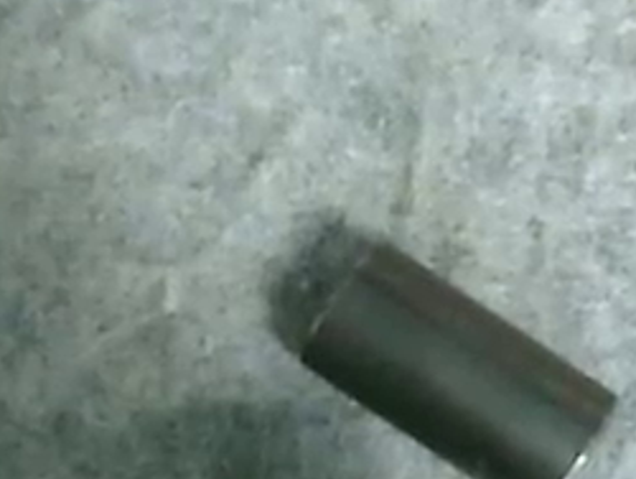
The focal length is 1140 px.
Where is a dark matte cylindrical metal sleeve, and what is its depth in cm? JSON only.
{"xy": [428, 360], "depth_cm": 12.5}
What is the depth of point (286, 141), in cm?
14.5
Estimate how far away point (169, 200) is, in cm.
14.2
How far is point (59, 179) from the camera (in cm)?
14.2
